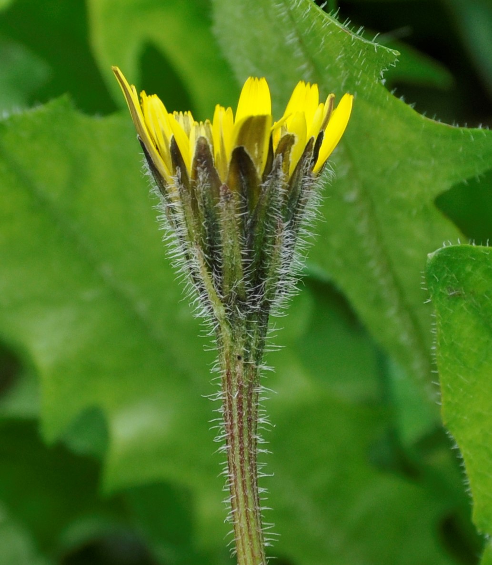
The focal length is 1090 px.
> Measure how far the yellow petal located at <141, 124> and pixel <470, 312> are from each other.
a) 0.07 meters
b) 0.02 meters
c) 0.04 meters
b) 0.02 meters
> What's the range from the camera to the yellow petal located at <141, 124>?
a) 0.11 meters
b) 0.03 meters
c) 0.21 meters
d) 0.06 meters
d) 0.06 meters
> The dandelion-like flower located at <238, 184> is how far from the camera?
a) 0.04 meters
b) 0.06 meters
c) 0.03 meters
b) 0.06 meters
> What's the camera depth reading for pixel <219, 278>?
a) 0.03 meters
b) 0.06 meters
b) 0.06 meters
